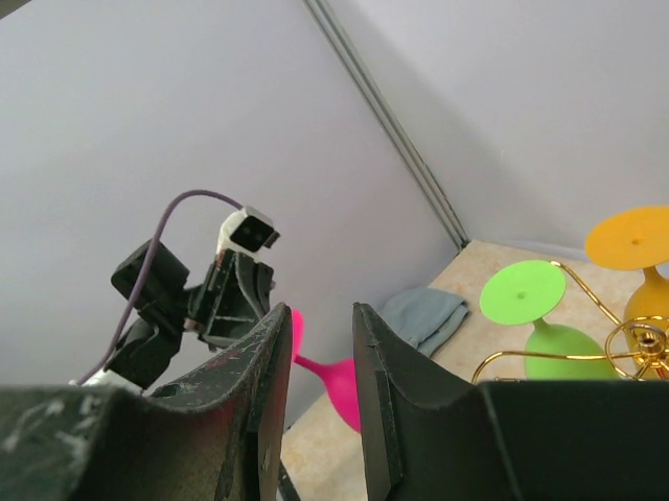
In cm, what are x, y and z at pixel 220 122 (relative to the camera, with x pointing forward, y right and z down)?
(81.7, -22.9, -26.3)

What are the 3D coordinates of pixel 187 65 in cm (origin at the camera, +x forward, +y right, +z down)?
(77.5, -28.0, -36.0)

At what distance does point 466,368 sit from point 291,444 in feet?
1.366

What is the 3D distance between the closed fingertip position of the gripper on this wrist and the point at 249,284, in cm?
29.5

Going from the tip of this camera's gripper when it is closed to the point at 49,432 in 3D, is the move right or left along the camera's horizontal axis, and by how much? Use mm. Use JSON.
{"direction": "left", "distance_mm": 18}

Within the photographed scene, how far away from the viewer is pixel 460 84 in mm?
736

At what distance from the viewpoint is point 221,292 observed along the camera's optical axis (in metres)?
0.426

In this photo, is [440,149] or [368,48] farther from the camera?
[440,149]

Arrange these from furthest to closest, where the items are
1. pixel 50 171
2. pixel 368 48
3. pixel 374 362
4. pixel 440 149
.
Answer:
pixel 440 149 > pixel 368 48 > pixel 50 171 > pixel 374 362

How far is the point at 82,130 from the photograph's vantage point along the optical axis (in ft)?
2.380

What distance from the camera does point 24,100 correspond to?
0.686m

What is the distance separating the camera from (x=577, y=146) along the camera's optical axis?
0.645 m

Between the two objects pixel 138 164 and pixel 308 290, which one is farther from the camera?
pixel 308 290

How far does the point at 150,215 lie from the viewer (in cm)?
79.6

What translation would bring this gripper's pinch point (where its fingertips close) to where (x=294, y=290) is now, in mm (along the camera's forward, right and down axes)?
(799, -89, 65)

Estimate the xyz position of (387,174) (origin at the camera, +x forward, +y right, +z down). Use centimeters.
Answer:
(99.2, 12.8, -19.1)

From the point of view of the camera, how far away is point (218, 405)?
5.8cm

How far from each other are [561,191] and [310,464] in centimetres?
70.8

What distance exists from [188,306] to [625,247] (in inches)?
16.80

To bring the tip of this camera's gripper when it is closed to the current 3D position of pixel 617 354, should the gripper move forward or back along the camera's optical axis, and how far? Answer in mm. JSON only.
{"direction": "forward", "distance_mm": 150}

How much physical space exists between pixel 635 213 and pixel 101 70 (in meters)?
0.824

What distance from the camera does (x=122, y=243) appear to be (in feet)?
2.577

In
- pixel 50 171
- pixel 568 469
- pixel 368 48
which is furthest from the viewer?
pixel 368 48

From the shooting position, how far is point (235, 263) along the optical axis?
1.435 ft

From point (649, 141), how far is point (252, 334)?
656mm

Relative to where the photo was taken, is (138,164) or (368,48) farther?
(368,48)

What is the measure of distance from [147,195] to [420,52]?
0.583 metres
